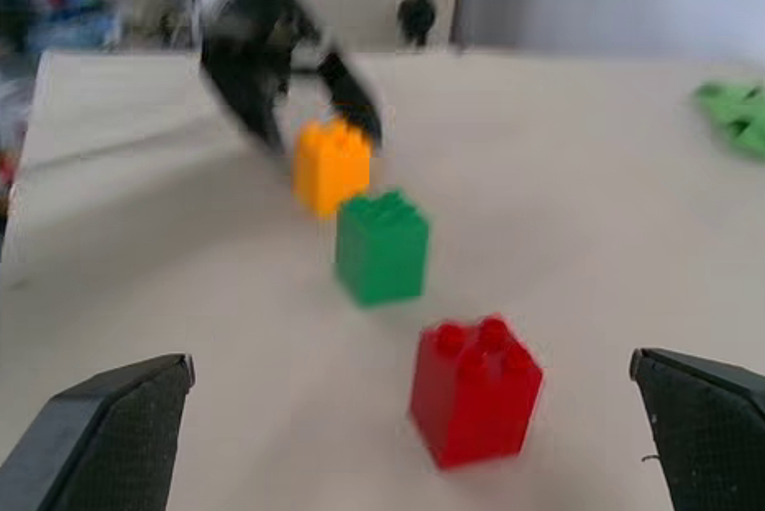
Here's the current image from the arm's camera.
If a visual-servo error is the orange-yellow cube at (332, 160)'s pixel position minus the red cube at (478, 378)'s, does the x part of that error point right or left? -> Left
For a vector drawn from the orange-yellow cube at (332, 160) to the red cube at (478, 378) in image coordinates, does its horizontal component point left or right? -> Right
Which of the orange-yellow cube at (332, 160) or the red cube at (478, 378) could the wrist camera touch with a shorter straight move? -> The red cube
